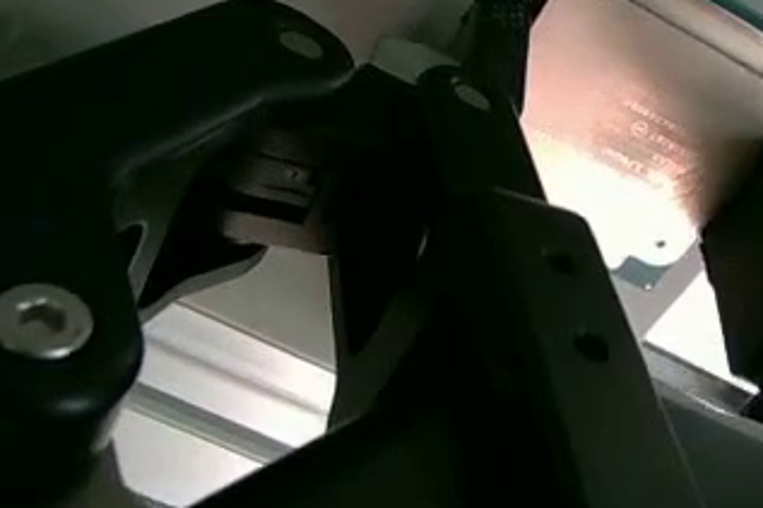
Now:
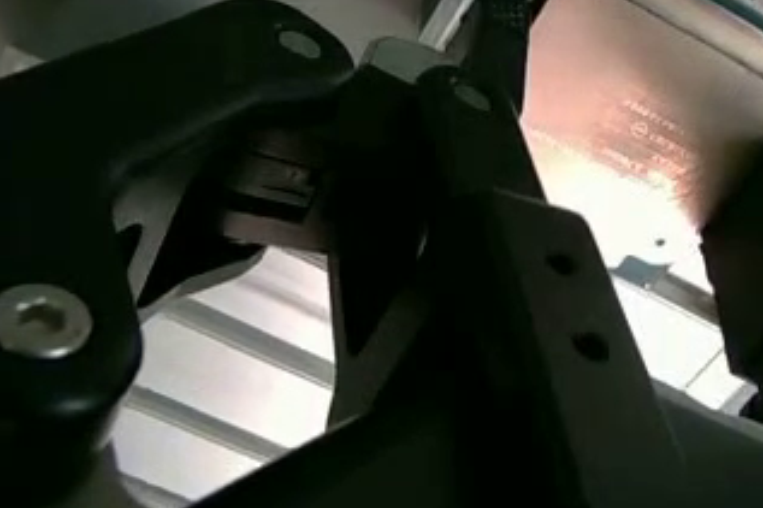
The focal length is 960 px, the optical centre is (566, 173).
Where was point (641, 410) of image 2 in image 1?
on the gripper
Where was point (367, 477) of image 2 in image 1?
on the gripper
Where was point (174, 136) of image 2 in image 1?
on the gripper
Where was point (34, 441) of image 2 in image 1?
on the gripper
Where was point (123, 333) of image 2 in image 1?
on the gripper
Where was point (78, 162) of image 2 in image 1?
on the gripper
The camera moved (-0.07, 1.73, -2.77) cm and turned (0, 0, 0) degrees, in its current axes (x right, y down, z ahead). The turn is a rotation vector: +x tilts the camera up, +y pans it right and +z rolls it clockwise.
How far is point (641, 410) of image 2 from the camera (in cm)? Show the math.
In image 1: it moves with the camera, so can't triangulate
Depth ≈ 7.4 cm
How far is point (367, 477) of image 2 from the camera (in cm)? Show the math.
In image 1: it moves with the camera, so can't triangulate
Depth ≈ 6.7 cm
